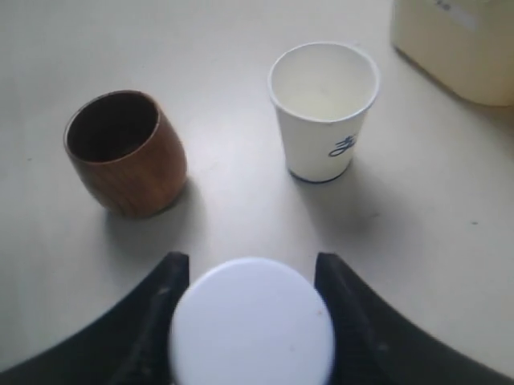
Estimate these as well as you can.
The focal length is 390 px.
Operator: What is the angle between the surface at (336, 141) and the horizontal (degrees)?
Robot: 80
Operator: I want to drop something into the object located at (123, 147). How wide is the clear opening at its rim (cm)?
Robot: 6.3
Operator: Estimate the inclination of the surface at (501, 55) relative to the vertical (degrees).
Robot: 6
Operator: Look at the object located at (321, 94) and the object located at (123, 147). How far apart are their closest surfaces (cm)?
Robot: 7.1
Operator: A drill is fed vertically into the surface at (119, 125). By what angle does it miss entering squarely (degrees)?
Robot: 84
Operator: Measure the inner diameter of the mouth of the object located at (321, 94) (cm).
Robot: 7.0
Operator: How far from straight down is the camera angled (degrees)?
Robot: 33
